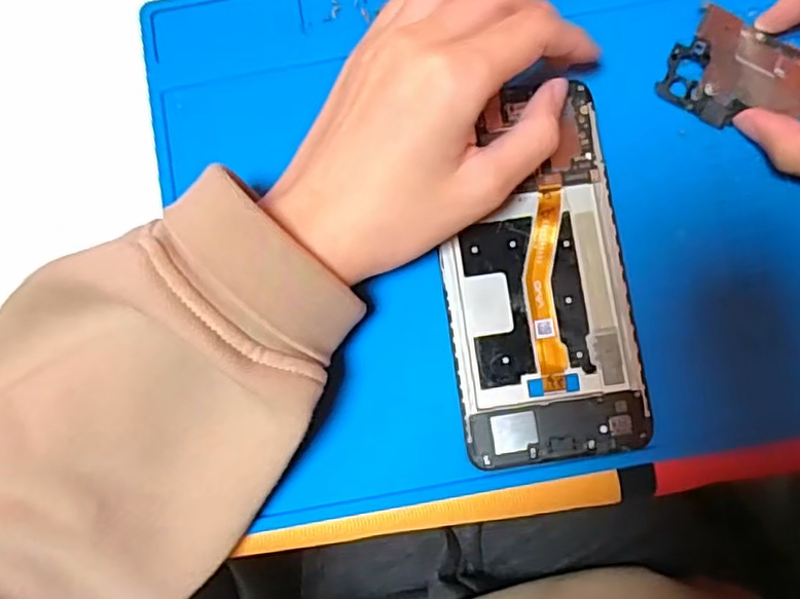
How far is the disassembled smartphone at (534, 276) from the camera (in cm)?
27.4
